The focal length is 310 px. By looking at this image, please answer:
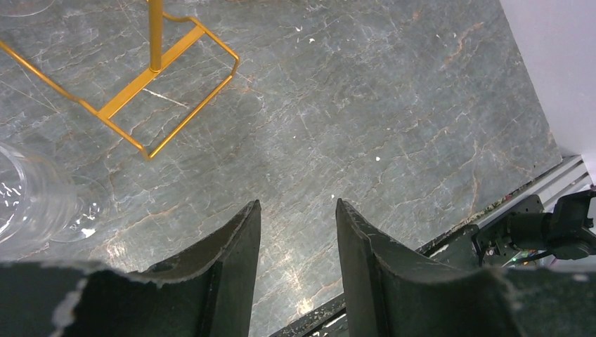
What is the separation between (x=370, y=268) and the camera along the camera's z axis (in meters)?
0.075

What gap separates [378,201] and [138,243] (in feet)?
1.035

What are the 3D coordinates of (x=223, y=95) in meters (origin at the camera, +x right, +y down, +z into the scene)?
(-0.101, -0.094, 0.387)

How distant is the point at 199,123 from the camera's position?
0.369m

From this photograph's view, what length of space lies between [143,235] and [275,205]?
15.3 centimetres

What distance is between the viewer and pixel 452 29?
58.2 centimetres

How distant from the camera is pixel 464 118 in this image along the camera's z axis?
21.76 inches

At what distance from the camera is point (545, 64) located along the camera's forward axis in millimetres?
664

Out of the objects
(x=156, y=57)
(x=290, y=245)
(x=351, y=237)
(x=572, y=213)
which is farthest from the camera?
(x=572, y=213)

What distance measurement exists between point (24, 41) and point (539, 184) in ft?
2.732

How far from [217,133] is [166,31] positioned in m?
0.140

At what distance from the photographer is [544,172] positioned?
62.2cm

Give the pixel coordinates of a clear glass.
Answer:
(31, 203)

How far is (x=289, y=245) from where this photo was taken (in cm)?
38.7

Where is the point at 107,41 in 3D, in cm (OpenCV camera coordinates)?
(-22.4, -14.7, 34.4)

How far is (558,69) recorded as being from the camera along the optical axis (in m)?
0.650

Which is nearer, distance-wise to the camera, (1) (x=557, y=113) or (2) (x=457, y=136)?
(2) (x=457, y=136)

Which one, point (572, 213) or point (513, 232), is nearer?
point (572, 213)
